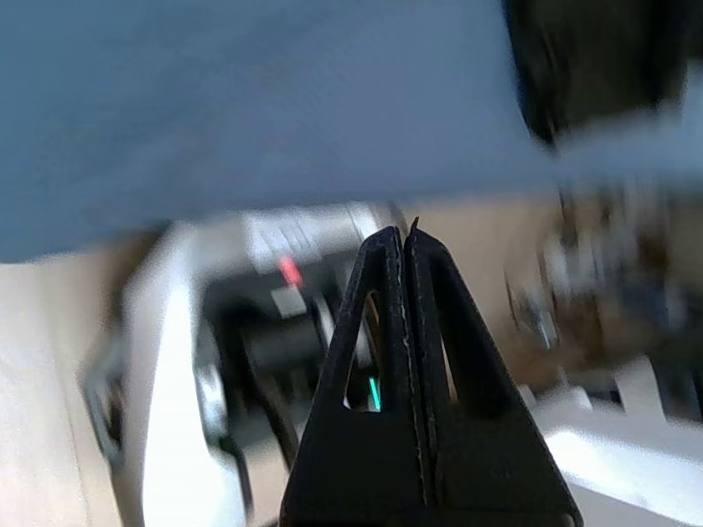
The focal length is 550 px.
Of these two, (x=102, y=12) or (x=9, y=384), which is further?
(x=9, y=384)

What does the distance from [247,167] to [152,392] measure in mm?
475

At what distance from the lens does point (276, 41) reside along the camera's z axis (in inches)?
13.40

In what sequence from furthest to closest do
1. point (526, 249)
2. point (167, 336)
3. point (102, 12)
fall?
point (526, 249), point (167, 336), point (102, 12)

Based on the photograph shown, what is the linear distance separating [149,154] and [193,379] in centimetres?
50.9

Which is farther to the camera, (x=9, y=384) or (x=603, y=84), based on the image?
(x=9, y=384)

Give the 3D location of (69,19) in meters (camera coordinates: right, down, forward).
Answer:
(-0.145, -0.126, 0.277)

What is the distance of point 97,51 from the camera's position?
289mm

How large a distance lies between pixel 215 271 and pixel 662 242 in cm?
133.8

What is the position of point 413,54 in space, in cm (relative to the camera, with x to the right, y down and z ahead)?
(4.4, -15.3, 39.6)

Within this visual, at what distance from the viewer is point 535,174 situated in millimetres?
520

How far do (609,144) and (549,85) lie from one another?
0.474ft

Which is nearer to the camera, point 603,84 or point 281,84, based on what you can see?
point 281,84

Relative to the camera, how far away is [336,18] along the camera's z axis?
356 mm

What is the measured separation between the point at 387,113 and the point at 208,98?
0.138 metres

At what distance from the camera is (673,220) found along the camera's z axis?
4.994 ft

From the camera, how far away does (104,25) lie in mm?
286

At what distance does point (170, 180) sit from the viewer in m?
0.340

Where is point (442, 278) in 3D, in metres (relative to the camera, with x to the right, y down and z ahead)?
(0.019, 0.003, 0.112)

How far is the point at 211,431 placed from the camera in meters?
0.796

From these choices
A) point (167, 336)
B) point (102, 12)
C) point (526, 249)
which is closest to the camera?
point (102, 12)

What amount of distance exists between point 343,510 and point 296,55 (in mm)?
329

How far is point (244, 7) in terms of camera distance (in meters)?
0.323
